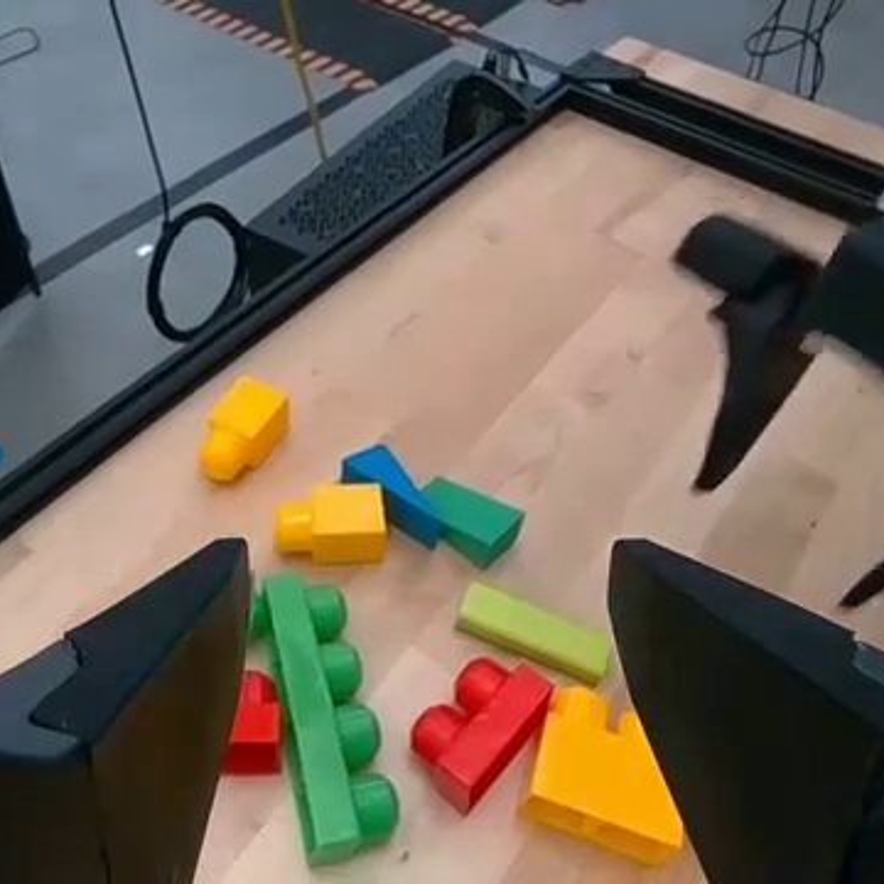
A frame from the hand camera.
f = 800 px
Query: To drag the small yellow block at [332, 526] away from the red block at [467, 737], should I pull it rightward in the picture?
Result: No.
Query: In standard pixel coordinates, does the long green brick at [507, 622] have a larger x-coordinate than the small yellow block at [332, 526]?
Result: Yes.
